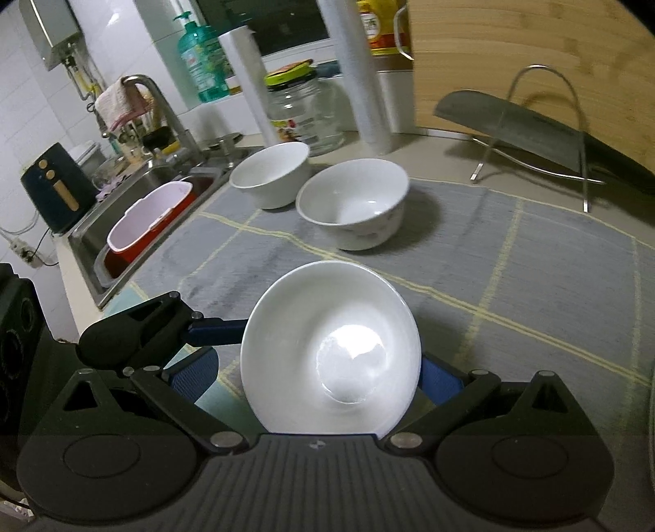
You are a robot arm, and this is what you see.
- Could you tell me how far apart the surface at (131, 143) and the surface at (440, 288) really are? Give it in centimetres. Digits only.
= 118.3
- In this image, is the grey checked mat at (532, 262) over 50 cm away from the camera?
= Nope.
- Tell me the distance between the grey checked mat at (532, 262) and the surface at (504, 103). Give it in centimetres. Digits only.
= 16.9
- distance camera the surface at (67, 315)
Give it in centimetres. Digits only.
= 139.0
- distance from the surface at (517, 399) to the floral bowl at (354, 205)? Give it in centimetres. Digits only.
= 28.1
